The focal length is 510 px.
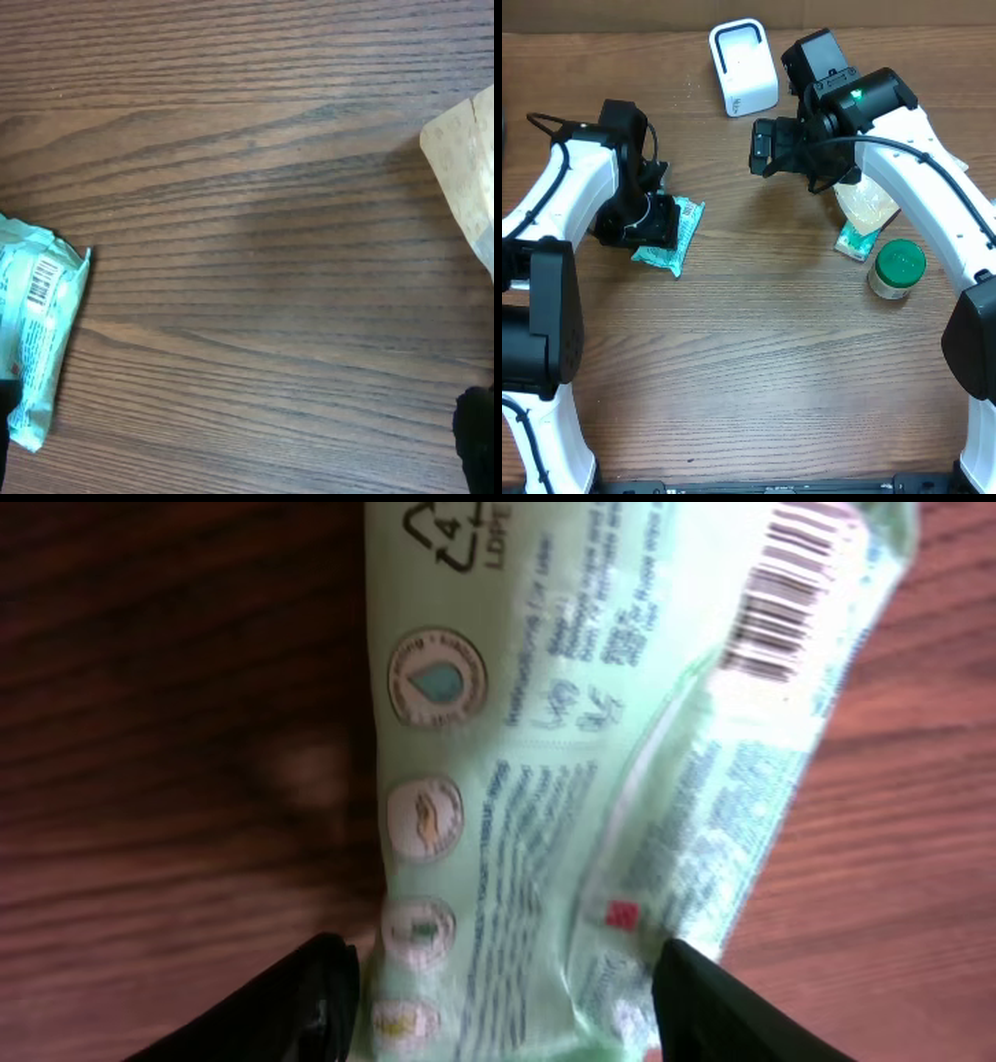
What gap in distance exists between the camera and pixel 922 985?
0.162 m

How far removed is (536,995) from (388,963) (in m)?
0.027

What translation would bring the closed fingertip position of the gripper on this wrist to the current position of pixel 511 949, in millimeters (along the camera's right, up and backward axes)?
(3, 6, 12)

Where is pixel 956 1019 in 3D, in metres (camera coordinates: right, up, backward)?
(0.160, -0.083, -0.176)

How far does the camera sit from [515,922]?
81 millimetres

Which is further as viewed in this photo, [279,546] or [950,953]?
[950,953]

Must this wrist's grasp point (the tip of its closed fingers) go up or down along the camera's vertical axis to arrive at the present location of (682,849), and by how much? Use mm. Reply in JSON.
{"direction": "up", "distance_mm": 23}

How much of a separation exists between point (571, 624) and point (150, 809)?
0.083 meters

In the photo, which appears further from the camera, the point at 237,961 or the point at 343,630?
the point at 237,961

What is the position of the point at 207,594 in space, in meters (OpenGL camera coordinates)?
(-0.045, 0.029, -0.078)

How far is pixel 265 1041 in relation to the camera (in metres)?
0.065

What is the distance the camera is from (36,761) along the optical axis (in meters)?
0.085

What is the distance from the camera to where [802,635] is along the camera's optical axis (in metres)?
0.070

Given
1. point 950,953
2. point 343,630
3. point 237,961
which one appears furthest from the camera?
point 950,953

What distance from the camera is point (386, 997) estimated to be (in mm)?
82

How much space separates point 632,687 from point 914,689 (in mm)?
82

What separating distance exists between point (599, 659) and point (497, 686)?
1.4 centimetres

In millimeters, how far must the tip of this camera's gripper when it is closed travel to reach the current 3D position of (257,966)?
58

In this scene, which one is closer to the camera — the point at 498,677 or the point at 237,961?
the point at 498,677

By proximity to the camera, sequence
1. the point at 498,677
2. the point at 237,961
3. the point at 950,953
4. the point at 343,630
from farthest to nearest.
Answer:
the point at 950,953
the point at 237,961
the point at 343,630
the point at 498,677

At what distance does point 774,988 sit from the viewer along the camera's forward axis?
15.0cm

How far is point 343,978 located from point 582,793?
5.7cm

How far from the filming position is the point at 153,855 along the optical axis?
9.7cm

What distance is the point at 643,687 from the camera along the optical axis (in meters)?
0.068

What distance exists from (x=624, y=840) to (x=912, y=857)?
0.342ft

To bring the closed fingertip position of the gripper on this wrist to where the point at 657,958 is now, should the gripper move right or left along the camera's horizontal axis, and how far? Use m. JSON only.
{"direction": "right", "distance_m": 0.030}

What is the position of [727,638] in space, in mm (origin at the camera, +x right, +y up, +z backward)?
(31, 20, -68)
